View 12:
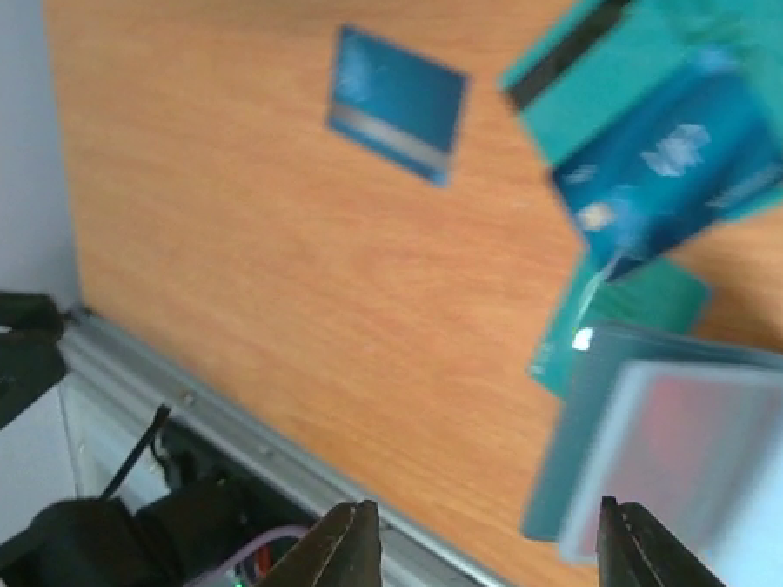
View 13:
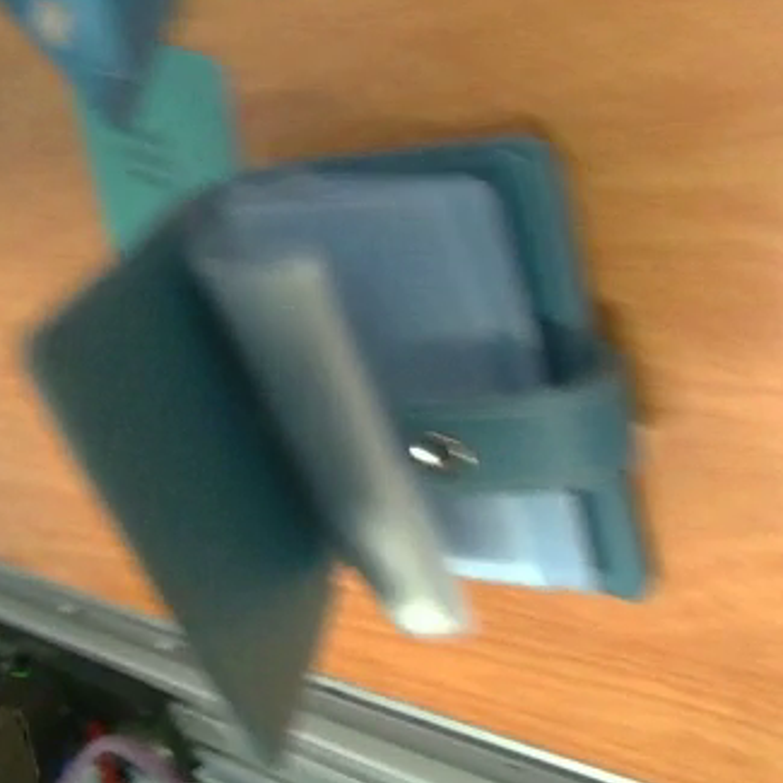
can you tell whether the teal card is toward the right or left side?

left

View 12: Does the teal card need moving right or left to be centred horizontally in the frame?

left

